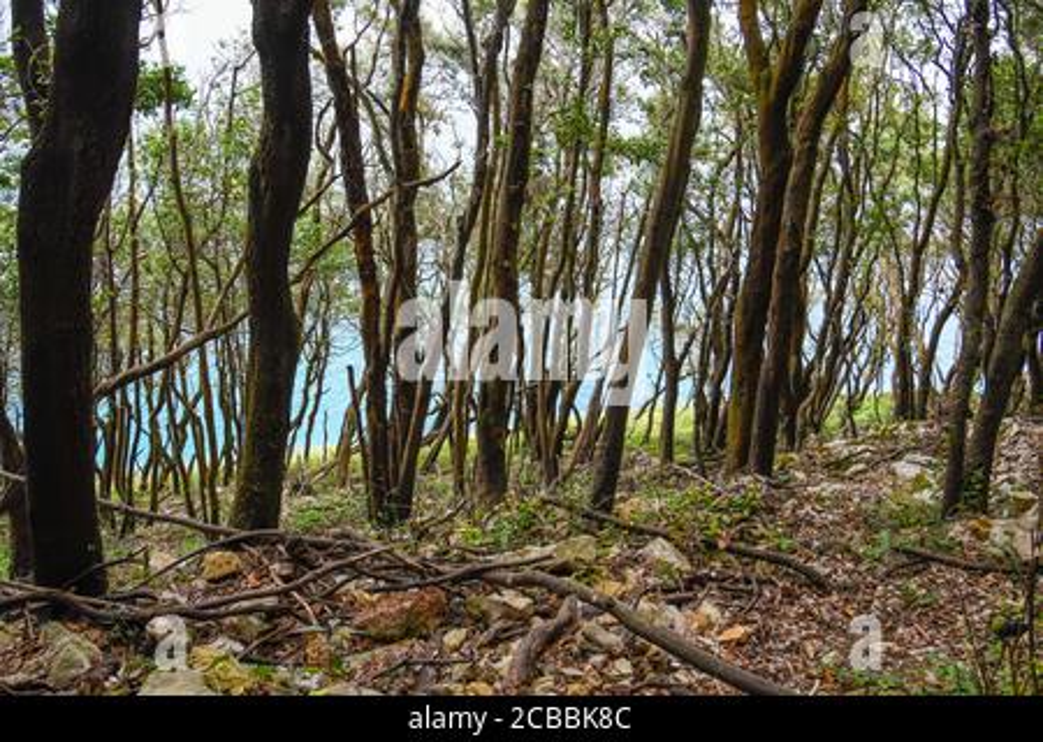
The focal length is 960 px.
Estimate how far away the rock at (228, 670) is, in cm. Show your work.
Edge pixels: (191, 666), (253, 667)
True size ≈ 28.7 cm
Apparent size = sqrt((253 - 191)^2 + (667 - 666)^2) = 62 px
Depth = focal length * true size / apparent size = 960 * 28.7 / 62 = 444.4 cm
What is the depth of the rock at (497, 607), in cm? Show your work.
Edge pixels: (468, 608), (534, 605)
True size ≈ 36.5 cm
Apparent size = sqrt((534 - 468)^2 + (608 - 605)^2) = 66 px
Depth = focal length * true size / apparent size = 960 * 36.5 / 66 = 530.9 cm
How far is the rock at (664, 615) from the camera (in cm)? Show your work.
Edge pixels: (636, 604), (686, 624)
True size ≈ 29.8 cm
Apparent size = sqrt((686 - 636)^2 + (624 - 604)^2) = 54 px
Depth = focal length * true size / apparent size = 960 * 29.8 / 54 = 529.8 cm
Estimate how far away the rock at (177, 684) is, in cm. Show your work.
Edge pixels: (138, 693), (217, 694)
True size ≈ 34.6 cm
Apparent size = sqrt((217 - 138)^2 + (694 - 693)^2) = 79 px
Depth = focal length * true size / apparent size = 960 * 34.6 / 79 = 420.5 cm
